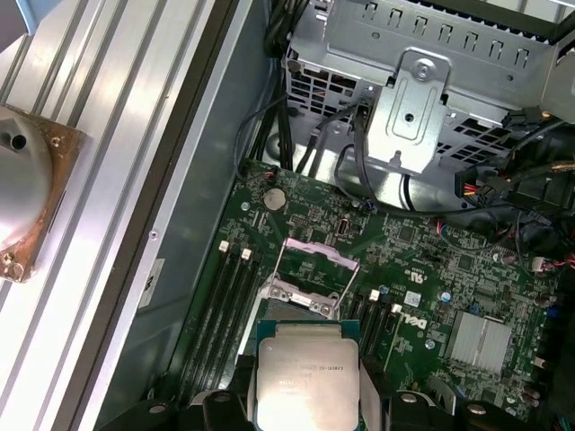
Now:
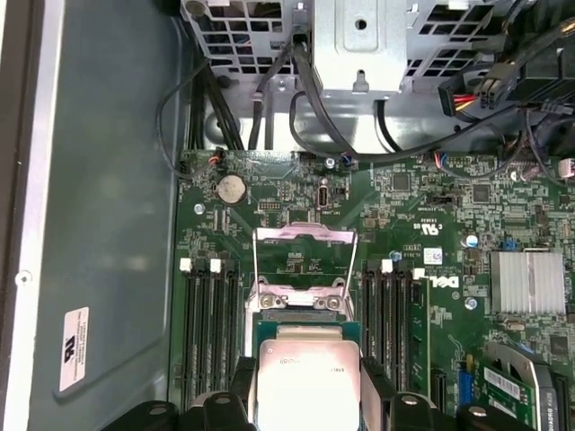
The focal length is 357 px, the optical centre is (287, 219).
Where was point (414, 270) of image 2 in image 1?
[394, 305]
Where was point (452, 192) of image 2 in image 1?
[443, 255]
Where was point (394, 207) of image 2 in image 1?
[395, 252]
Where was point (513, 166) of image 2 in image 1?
[497, 249]
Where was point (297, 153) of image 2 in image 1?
[333, 187]
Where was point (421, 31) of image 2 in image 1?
[455, 129]
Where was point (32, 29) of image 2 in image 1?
[201, 83]
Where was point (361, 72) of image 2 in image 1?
[399, 152]
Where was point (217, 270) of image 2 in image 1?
[246, 258]
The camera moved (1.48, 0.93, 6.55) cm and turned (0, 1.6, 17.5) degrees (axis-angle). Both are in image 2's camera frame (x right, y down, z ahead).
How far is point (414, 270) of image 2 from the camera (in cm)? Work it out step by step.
In image 1: (394, 305)
Lens distortion: small
With the camera's turn undone = (394, 305) rotated by (0, -1.6, -17.5) degrees = (404, 270)
Shift in x = 404 − 414 = -10 px
Pixels from centre = 404 − 287 = 117 px
Depth = (focal length × move right − pixels from centre × move ahead) / shift = (357 × 1.48 − 117 × 6.55) / (-10) = (528.36 − 766.35) / (-10) = -237.99 / (-10) = 23.8 cm
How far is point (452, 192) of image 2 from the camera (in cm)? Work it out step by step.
In image 1: (443, 255)
Lens distortion: small
With the camera's turn undone = (443, 255) rotated by (0, -1.6, -17.5) degrees = (435, 208)
Shift in x = 435 − 452 = -17 px
Pixels from centre = 435 − 287 = 148 px
Depth = (focal length × move right − pixels from centre × move ahead) / shift = (357 × 1.48 − 148 × 6.55) / (-17) = (528.36 − 969.4) / (-17) = -441.04 / (-17) = 25.9 cm
